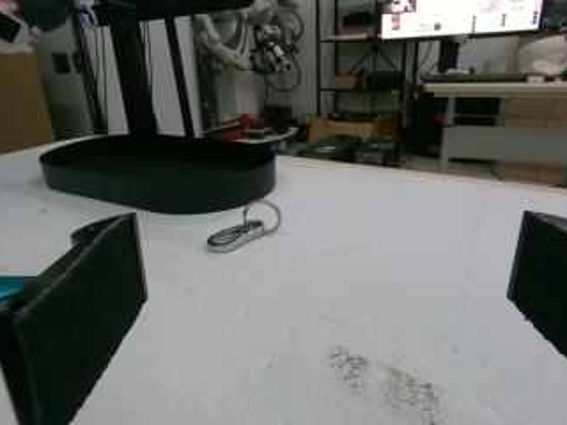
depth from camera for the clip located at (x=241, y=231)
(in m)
About 0.294 meters.
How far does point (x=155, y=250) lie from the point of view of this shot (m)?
Roughly 0.287 meters from the viewpoint.
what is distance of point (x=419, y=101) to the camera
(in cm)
It's about 271.5 centimeters away.
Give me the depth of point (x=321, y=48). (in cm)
Roughly 326.3 centimeters.
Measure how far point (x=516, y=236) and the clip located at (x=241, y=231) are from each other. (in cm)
About 20.4 centimeters apart.
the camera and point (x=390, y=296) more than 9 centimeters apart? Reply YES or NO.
YES
